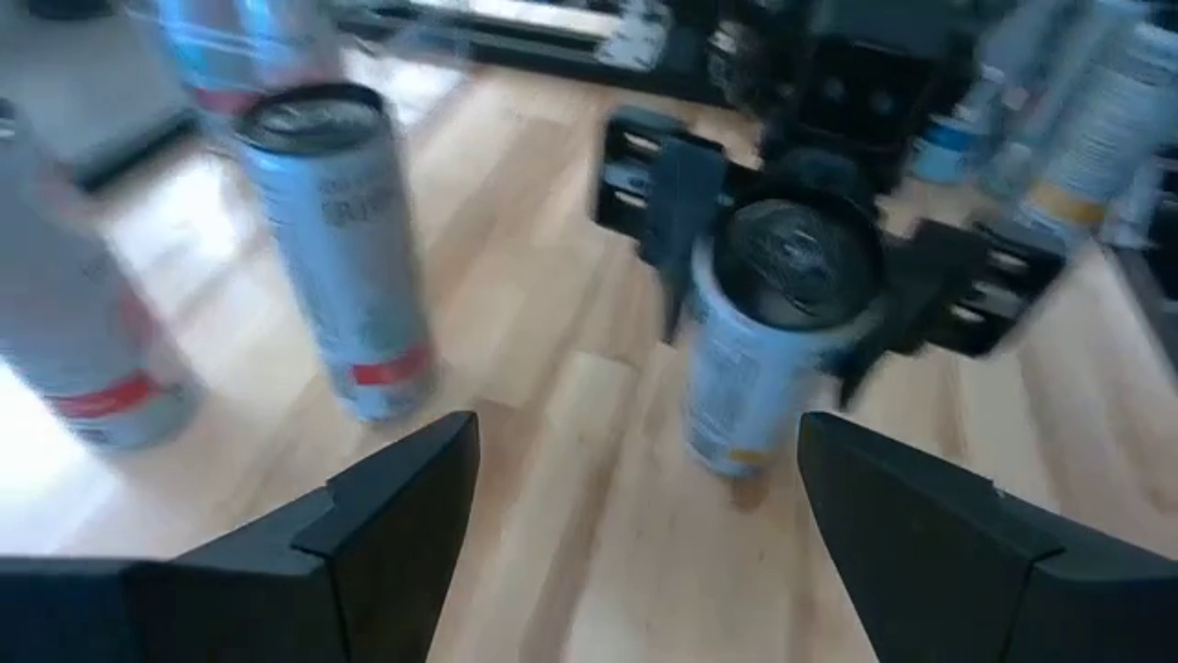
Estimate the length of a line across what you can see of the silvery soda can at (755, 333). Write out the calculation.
Actual size ≈ 5.5 cm
Opposite edges: (694, 290), (820, 379)
Size in pixels = √((820 - 694)² + (379 - 290)²) = 154 px
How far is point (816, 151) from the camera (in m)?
0.234
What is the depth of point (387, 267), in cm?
24.5
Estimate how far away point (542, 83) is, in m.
0.593
